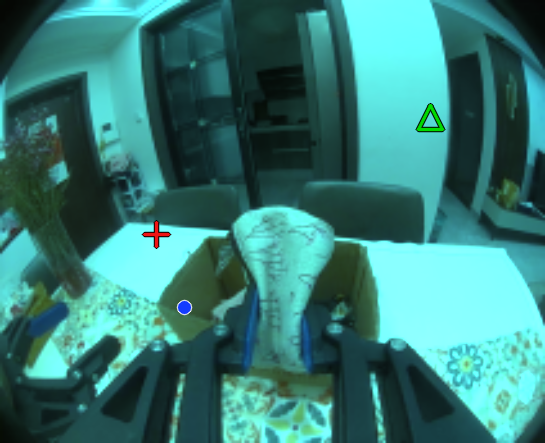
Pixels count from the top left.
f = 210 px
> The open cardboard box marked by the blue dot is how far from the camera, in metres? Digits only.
0.249
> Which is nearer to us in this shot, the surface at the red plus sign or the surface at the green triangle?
surface at the red plus sign
